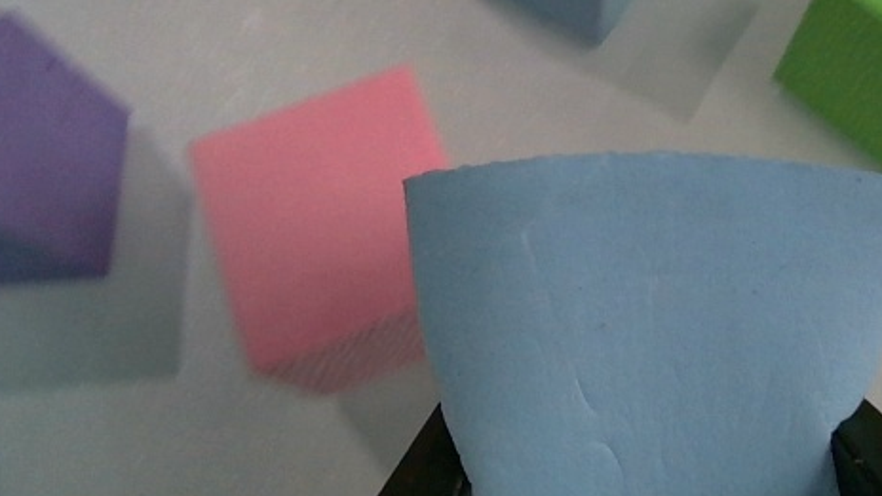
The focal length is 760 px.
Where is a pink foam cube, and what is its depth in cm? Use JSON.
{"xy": [299, 187], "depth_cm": 18.2}
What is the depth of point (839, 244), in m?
0.08
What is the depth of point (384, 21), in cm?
27.6
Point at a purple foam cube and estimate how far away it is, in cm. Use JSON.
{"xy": [33, 132], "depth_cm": 20.3}
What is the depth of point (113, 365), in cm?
23.0
